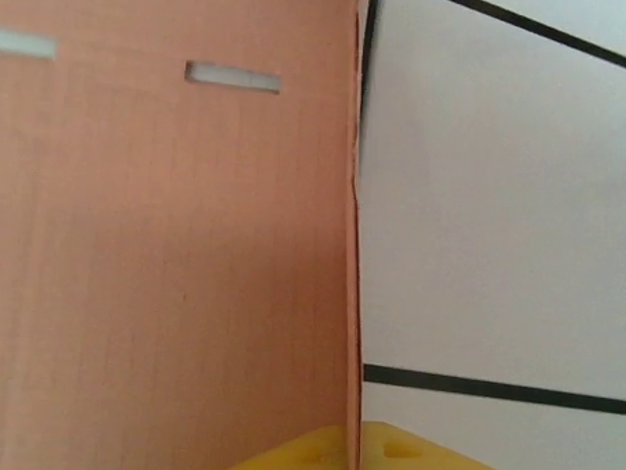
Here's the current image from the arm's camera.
Q: Next: depth of the point at (511, 266) minus depth of the point at (162, 337). (in m)
A: 0.030 m
Q: What's the depth of the point at (366, 402) in this frame? (in m)
A: 0.119 m
Q: What's nearer the camera in this picture, the point at (449, 390) or the point at (10, 247)?
A: the point at (10, 247)
Q: Estimate the camera's range to the point at (303, 394). (in m)
A: 0.113 m
